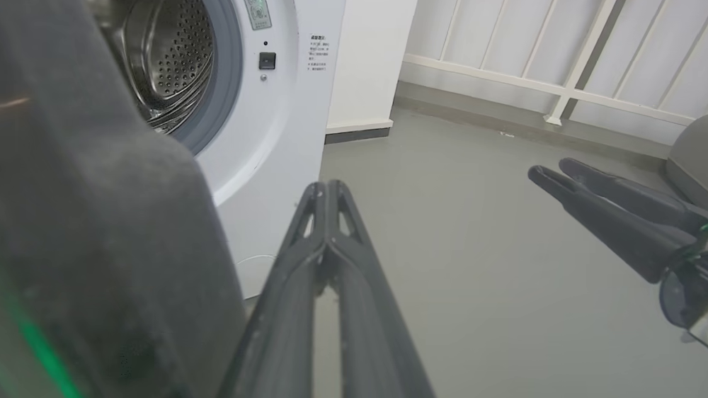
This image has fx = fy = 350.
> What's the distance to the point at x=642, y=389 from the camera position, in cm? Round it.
71 centimeters
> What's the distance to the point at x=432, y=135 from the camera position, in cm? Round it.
155 centimeters
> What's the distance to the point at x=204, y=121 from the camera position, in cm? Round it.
44 centimeters
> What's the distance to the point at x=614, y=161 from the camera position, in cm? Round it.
164 centimeters
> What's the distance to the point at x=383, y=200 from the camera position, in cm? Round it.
108 centimeters
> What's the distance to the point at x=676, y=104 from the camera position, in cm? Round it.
158 centimeters
